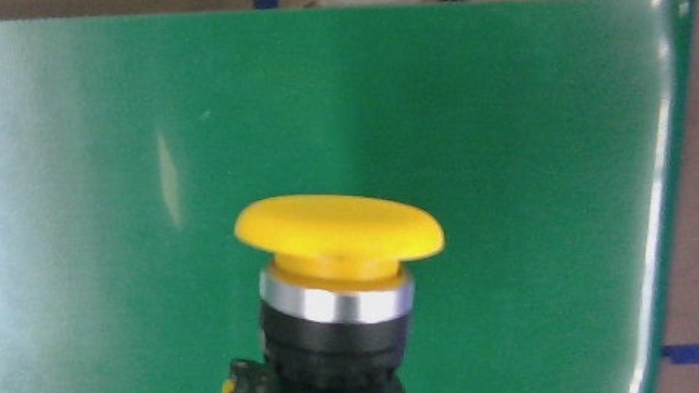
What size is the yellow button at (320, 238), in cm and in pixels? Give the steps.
Physical size ≈ 4.4 cm
Endpoints: (236, 234), (442, 244)
Size in pixels = √((442 - 236)² + (244 - 234)²) = 206 px
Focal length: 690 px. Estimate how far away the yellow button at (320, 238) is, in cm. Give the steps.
Depth = focal length · physical size / size in pixels = 690 · 4.4 / 206 = 14.7 cm
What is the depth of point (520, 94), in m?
0.237
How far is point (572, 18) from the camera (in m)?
0.231
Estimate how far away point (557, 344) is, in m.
0.254
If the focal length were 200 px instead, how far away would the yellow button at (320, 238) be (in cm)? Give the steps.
Depth = focal length · physical size / size in pixels = 200 · 4.4 / 206 = 4.3 cm
